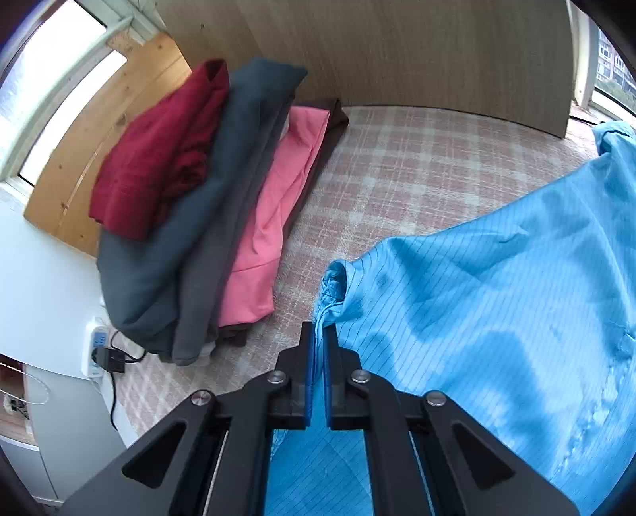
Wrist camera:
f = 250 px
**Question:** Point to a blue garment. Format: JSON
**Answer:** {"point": [497, 298]}

